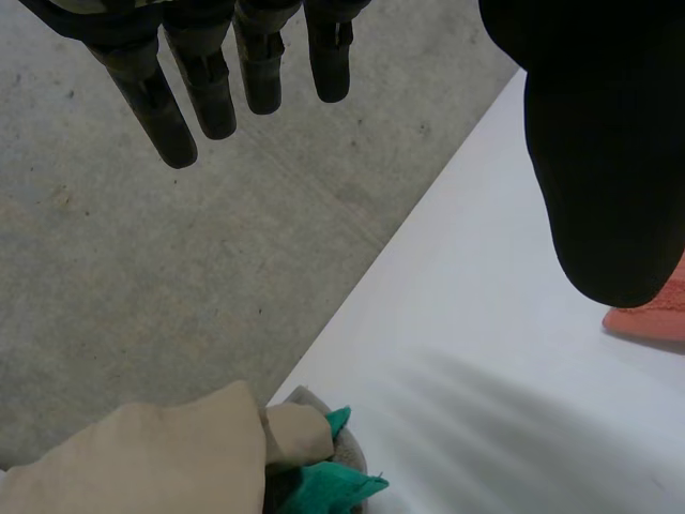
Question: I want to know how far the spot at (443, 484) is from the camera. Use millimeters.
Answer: Depth: 290 millimeters.

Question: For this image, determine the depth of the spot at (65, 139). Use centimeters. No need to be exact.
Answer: Somewhere near 56 centimeters.

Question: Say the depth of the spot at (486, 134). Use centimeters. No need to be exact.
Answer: I'd estimate 70 centimeters.

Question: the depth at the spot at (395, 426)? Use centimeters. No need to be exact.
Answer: Around 37 centimeters.

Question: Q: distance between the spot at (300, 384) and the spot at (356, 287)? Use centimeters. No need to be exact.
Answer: 18 centimeters or so.

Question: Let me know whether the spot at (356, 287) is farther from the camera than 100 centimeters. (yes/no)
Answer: No.

